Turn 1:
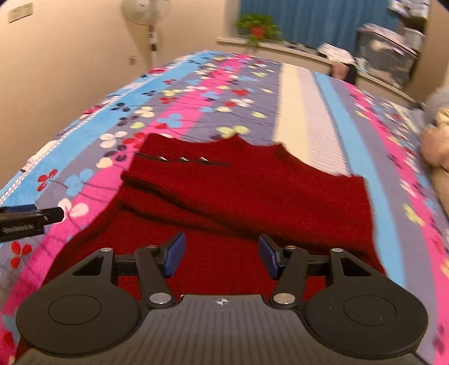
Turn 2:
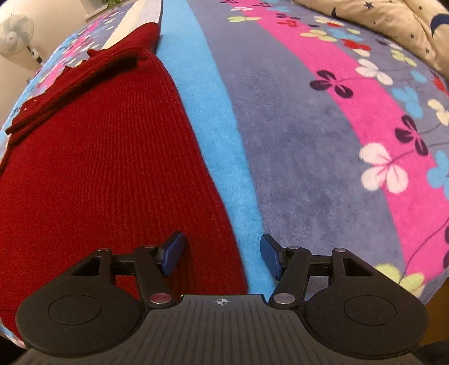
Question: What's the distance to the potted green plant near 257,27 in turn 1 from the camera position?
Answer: 152.6 centimeters.

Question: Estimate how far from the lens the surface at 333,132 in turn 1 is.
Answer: 57.7 centimeters.

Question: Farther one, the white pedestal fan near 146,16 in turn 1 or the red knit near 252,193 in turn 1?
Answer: The white pedestal fan.

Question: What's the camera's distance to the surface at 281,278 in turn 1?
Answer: 6.9 centimeters.

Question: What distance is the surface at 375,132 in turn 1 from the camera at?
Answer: 64.6 centimeters.

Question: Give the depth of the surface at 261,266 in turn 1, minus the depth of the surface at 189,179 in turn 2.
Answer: 9.4 centimeters.

